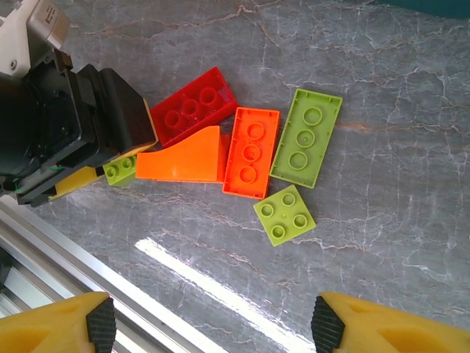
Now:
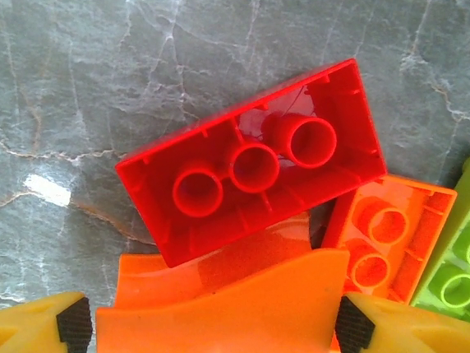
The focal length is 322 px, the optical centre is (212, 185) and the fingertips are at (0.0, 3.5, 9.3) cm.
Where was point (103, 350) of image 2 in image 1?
[140, 169]
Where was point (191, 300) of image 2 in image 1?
[165, 149]
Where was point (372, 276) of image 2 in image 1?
[252, 155]
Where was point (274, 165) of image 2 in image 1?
[195, 105]
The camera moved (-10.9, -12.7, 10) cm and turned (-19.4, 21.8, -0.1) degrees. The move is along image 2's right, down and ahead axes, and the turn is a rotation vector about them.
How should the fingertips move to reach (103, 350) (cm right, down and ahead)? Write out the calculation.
In image 1: (140, 169)
Lens distortion: small
Corrected for the turn = (140, 169) rotated by (19.4, -21.8, 0.1) degrees = (-24, 36)
Disparity in y = 36 − 350 = -314 px
Pixels from centre = 36 − 185 = -149 px
Depth = (focal length × move down − pixels from centre × move ahead) / disparity = (322 × (-12.7) − (-149) × 10) / (-314) = (-4089.4 − (-1490)) / (-314) = -2599.4 / (-314) = 8.3 cm
Right of the camera = (x − centre x) × depth / focal length = (103 − 212) × 8.3 / 322 = -2.8 cm
Down from the camera = (y − centre y) × depth / focal length = (350 − 185) × 8.3 / 322 = 4.3 cm
Offset = (right, down, depth) − fingertips = (-2.8, 4.3, 8.3) − (0.0, 3.5, 9.3) = (-2.8, 0.8, -1.0) cm
Between the fingers? maybe
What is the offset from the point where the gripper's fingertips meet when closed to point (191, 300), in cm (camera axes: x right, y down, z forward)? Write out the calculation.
In image 1: (165, 149)
Lens distortion: small
Corrected for the turn = (165, 149) rotated by (19.4, -21.8, 0.1) degrees = (10, 12)
Disparity in y = 12 − 300 = -288 px
Pixels from centre = 12 − 185 = -173 px
Depth = (focal length × move down − pixels from centre × move ahead) / disparity = (322 × (-12.7) − (-173) × 10) / (-288) = (-4089.4 − (-1730)) / (-288) = -2359.4 / (-288) = 8.2 cm
Right of the camera = (x − centre x) × depth / focal length = (191 − 212) × 8.2 / 322 = -0.5 cm
Down from the camera = (y − centre y) × depth / focal length = (300 − 185) × 8.2 / 322 = 2.9 cm
Offset = (right, down, depth) − fingertips = (-0.5, 2.9, 8.2) − (0.0, 3.5, 9.3) = (-0.5, -0.6, -1.1) cm
Between the fingers? maybe
